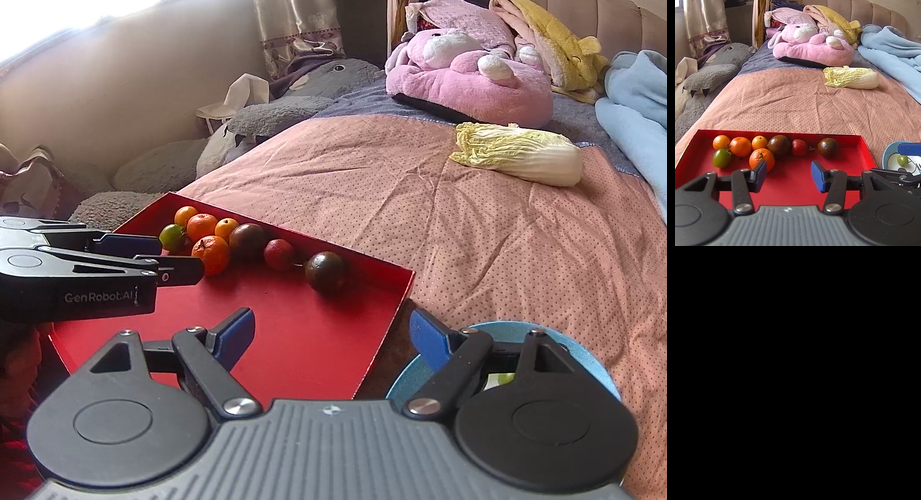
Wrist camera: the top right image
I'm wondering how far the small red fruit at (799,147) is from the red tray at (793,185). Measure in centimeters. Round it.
About 7 cm
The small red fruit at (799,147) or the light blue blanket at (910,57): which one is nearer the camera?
The small red fruit
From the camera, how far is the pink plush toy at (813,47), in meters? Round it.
About 0.55 m
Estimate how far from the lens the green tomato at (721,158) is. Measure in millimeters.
About 228 mm
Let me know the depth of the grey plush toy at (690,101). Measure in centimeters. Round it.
About 68 cm
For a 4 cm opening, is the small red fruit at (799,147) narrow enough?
Yep
